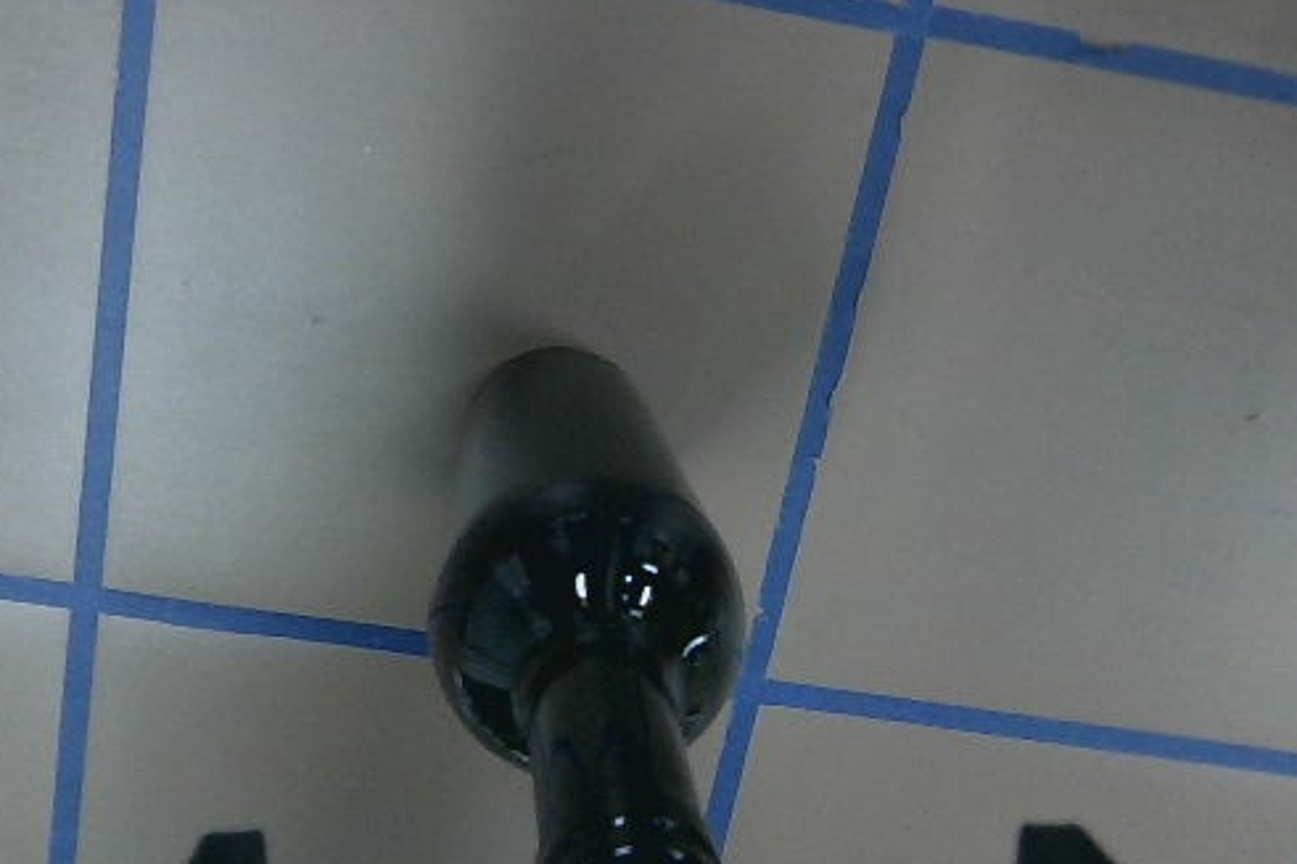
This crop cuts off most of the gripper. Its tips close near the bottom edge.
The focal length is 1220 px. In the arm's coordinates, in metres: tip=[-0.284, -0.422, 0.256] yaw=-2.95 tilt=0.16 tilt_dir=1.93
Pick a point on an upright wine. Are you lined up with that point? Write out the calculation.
Upright wine: at (600, 572)
Going straight down, the gripper lands at: (584, 571)
Offset right in the picture ~ 0.004 m
Offset up in the picture ~ -0.001 m
Picture right, in the arm's axes = (cos(yaw), sin(yaw)) = (cos(-2.95), sin(-2.95)) = (-0.982, -0.190)
Picture up, in the arm's axes = (-sin(yaw), cos(yaw)) = (0.190, -0.982)
Move = offset right * picture right + offset up * picture up = 0.004 * (-0.982, -0.190) + (-0.001) * (0.190, -0.982) = (-0.004, 0.000) m
Goal = tip + move = (-0.284, -0.422) + (-0.004, 0.000) = (-0.288, -0.422) m
Length of the move = sqrt((-0.004)**2 + 0.000**2) = 0.004 m
Lined up (within 0.02 m)? 0.004 < 0.02, so yes
